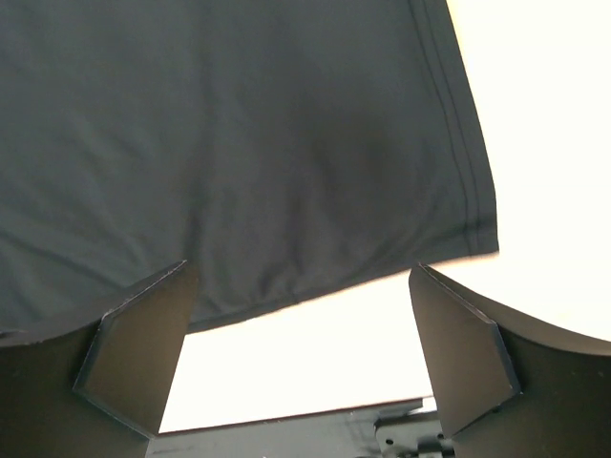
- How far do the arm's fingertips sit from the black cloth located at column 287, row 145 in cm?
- About 12.0 cm.
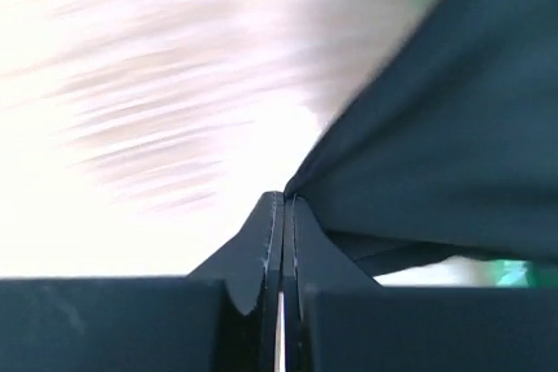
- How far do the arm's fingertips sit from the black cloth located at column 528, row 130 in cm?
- About 20.5 cm.
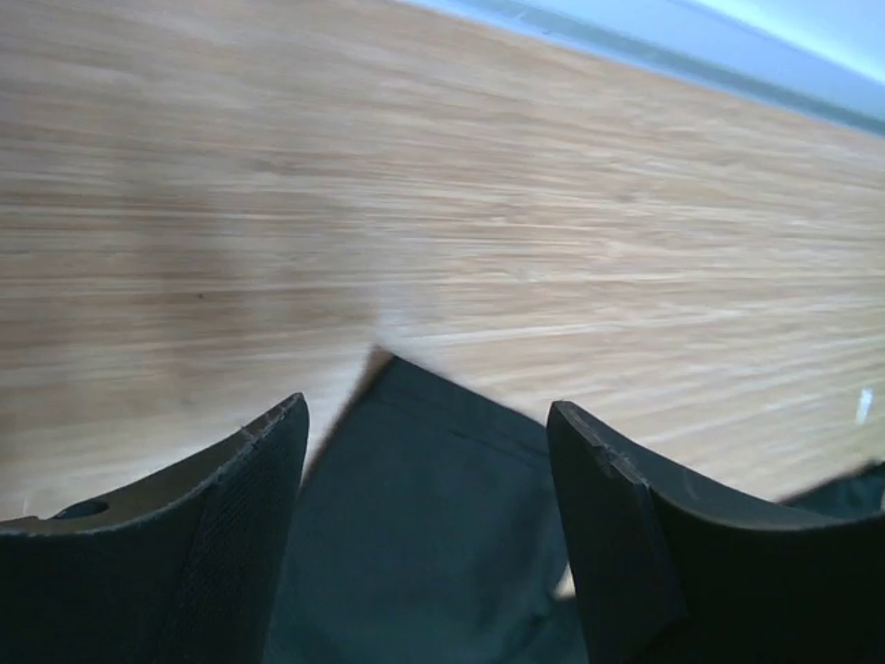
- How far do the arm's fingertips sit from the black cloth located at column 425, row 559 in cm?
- About 9.4 cm.
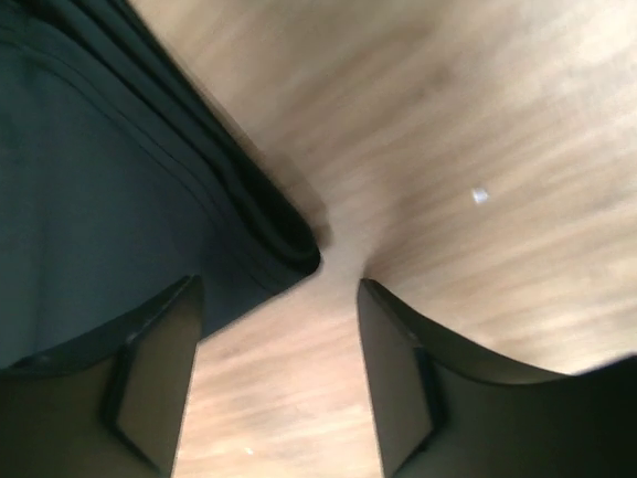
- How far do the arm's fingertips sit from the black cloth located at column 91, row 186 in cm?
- About 7.9 cm.
